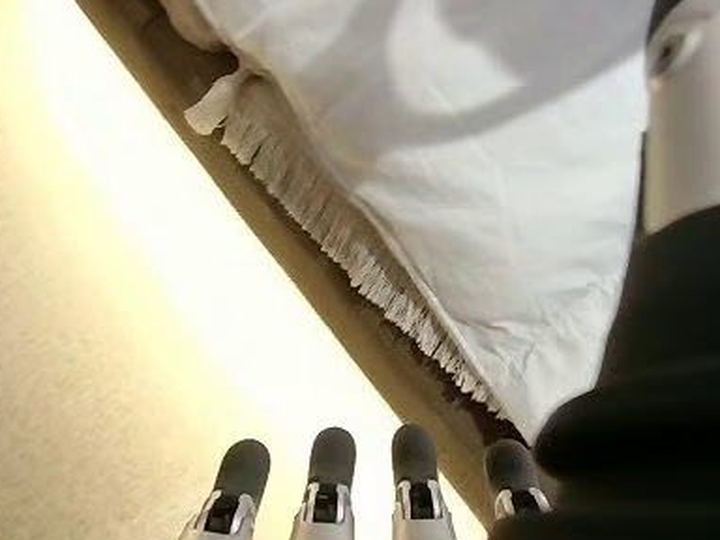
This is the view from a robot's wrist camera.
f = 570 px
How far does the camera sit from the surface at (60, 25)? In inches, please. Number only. 26.2
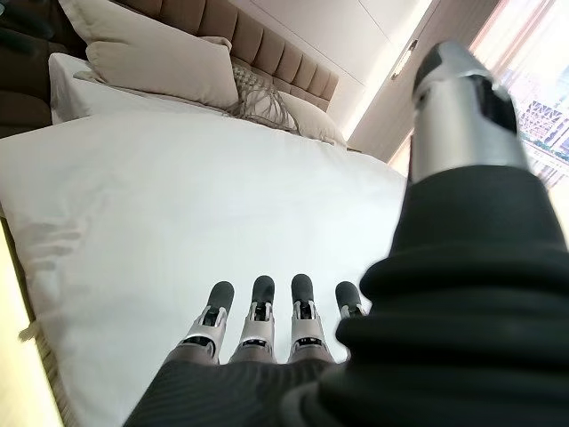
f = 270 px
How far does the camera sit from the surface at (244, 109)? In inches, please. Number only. 49.8
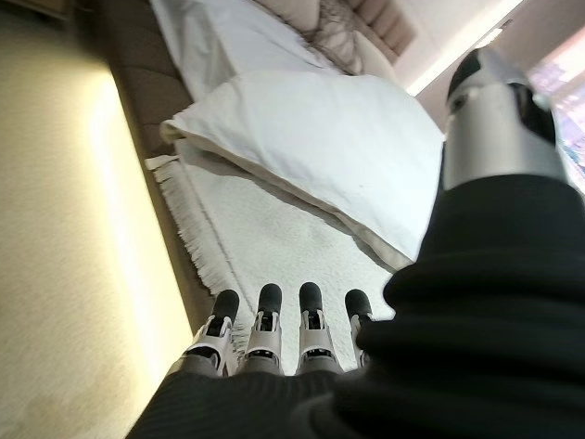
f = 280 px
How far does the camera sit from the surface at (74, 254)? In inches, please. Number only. 23.0
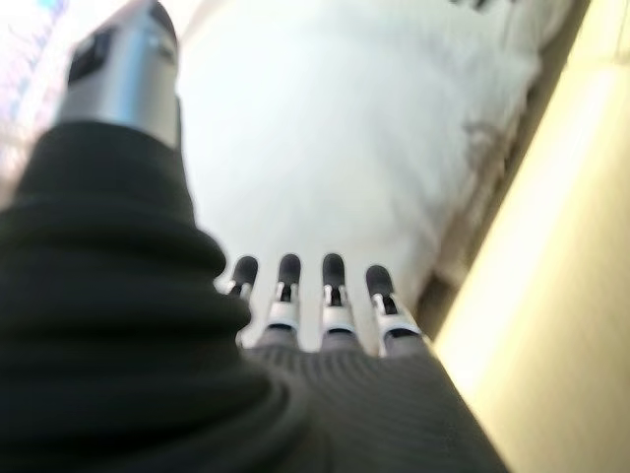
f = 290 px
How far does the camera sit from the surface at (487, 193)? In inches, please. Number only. 18.3
